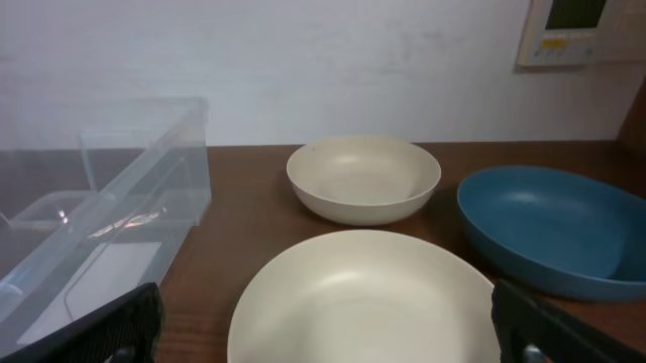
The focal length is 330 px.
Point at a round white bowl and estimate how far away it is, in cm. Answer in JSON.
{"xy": [364, 177], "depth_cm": 50.1}
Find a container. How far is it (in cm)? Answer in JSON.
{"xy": [77, 235], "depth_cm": 19.8}
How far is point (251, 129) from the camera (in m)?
0.61
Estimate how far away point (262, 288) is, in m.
0.27
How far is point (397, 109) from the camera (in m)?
0.59
